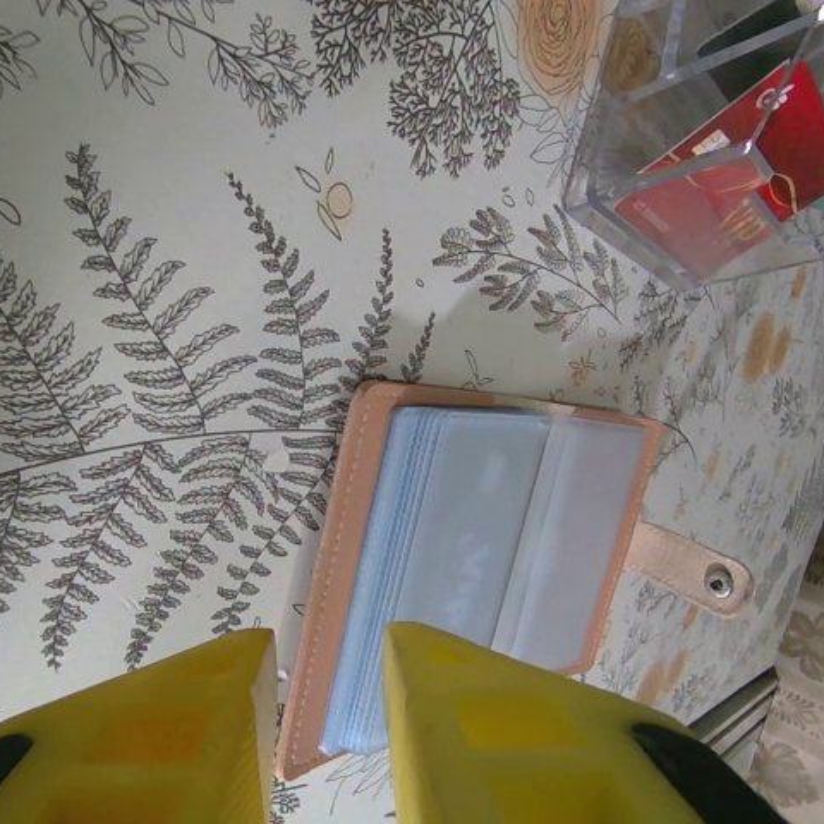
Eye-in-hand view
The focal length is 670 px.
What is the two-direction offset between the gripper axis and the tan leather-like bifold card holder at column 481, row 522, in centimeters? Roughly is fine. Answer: right by 4 cm, down by 4 cm
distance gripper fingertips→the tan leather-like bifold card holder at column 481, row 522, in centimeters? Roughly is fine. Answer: 10 cm
